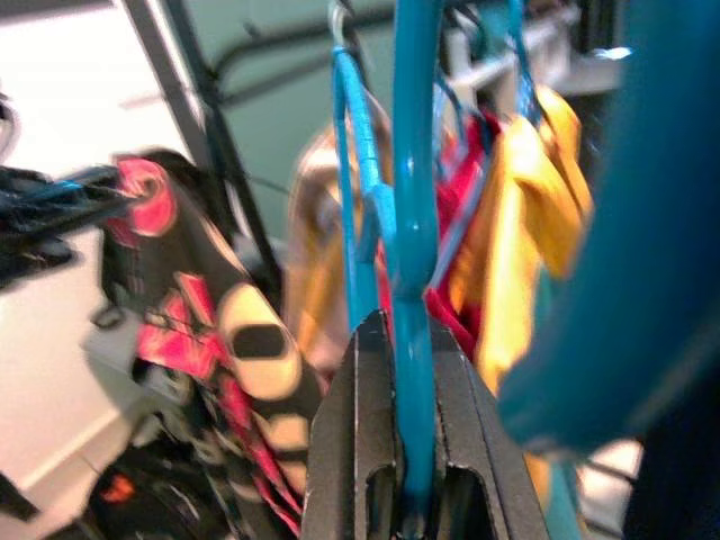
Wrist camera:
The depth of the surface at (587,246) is 5.8 cm.
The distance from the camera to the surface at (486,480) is 6.3 cm.
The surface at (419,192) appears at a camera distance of 6.8 cm.
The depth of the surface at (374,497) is 6.6 cm.
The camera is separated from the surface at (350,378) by 7.9 cm.
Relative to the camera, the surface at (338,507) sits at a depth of 6.0 cm.
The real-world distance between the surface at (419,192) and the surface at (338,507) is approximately 4.5 cm.
